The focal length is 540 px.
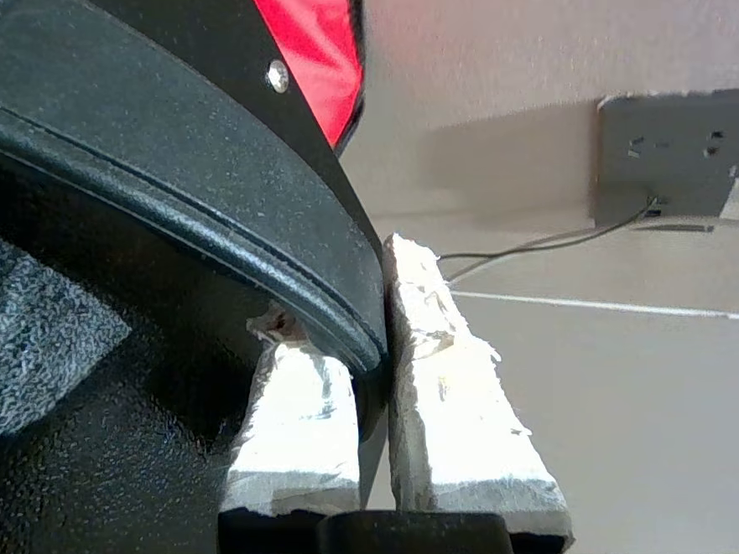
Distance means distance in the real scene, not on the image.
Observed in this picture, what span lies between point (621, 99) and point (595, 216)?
0.499 feet

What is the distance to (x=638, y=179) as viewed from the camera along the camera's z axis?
1.460 ft

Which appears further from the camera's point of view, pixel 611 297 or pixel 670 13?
pixel 611 297

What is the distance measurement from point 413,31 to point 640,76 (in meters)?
0.143

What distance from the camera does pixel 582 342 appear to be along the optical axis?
694 mm

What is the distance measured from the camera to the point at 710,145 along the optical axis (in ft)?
1.307

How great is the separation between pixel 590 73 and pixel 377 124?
0.152 m

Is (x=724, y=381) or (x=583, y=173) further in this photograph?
(x=724, y=381)

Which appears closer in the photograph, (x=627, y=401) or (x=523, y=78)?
(x=523, y=78)

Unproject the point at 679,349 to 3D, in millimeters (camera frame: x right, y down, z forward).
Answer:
(349, 83, 646)

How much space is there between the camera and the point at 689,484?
57.7 centimetres

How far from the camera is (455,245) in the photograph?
602 millimetres

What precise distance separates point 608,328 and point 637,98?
15.21 inches

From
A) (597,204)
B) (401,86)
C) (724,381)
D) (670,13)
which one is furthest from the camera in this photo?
(724,381)

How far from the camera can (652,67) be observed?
34.2 centimetres

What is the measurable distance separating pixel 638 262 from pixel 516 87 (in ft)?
0.954

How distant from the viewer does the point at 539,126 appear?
1.333 ft

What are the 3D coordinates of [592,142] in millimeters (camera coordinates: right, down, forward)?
(161, -98, 414)

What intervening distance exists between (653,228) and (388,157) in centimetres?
24.7

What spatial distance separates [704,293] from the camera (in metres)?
0.607

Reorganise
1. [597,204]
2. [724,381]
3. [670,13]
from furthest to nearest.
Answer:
[724,381], [597,204], [670,13]

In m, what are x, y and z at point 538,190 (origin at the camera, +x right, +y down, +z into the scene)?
(0.143, -0.074, 0.481)

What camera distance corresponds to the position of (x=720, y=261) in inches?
21.33
